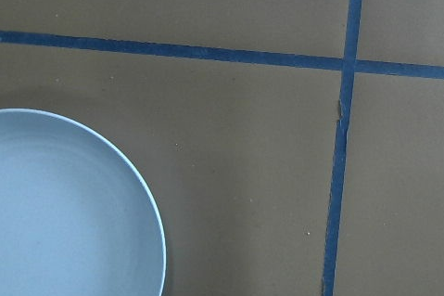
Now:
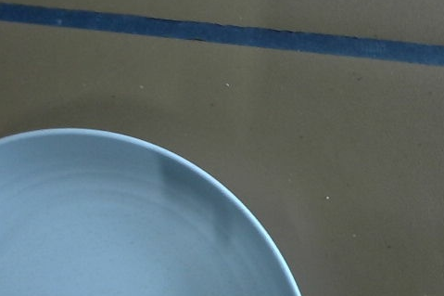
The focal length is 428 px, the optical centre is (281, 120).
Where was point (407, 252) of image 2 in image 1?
[224, 173]
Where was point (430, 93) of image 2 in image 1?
[234, 79]
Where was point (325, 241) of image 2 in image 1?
[176, 169]
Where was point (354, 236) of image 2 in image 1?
[193, 165]
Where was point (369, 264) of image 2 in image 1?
[202, 181]
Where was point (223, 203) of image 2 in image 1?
[109, 149]
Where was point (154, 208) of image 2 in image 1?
[69, 154]
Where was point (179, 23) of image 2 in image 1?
[78, 38]
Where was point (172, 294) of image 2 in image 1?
[85, 205]
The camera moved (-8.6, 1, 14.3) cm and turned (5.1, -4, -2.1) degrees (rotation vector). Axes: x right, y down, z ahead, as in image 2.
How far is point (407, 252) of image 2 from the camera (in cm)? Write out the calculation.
Same point in image 1: (224, 173)
Lens distortion: small
Without the rotation = (224, 173) rotated by (-5.1, 4, 2.1) degrees = (251, 210)
Parallax in x = 251 - 407 = -156 px
Pixels from centre = 251 - 281 = -30 px
Depth = (focal length * move right - pixels from centre * move ahead) / parallax = (428 * (-8.6) - (-30) * 14.3) / (-156) = (-3680.8 - (-429)) / (-156) = -3251.8 / (-156) = 20.8 cm
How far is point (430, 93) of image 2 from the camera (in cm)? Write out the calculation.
Same point in image 1: (234, 79)
Lens distortion: small
Without the rotation = (234, 79) rotated by (-5.1, 4, 2.1) degrees = (265, 116)
Parallax in x = 265 - 430 = -165 px
Pixels from centre = 265 - 281 = -16 px
Depth = (focal length * move right - pixels from centre * move ahead) / parallax = (428 * (-8.6) - (-16) * 14.3) / (-165) = (-3680.8 - (-228.8)) / (-165) = -3452 / (-165) = 20.9 cm
